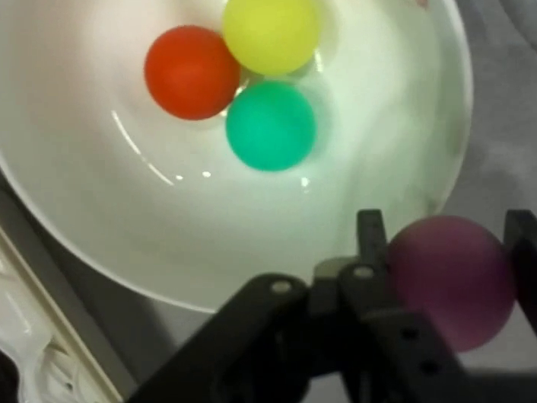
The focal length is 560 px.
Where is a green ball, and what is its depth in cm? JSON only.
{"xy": [270, 125], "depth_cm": 23.6}
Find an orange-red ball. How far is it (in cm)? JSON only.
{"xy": [192, 70], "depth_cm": 23.2}
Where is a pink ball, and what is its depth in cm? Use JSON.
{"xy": [452, 277], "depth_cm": 15.1}
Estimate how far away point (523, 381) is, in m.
0.095
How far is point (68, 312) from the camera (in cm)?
29.2
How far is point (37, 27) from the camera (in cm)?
21.3
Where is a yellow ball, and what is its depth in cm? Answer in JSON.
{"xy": [270, 24], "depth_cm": 22.3}
